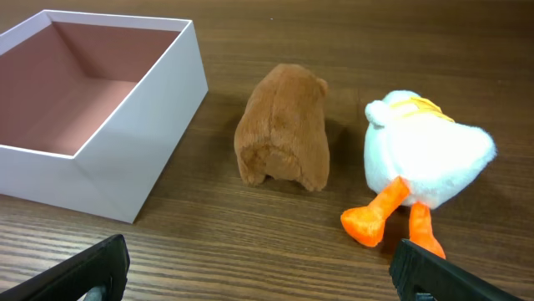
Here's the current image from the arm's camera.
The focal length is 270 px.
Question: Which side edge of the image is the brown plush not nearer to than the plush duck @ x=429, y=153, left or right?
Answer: right

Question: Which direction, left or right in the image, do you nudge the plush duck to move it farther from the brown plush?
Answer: right

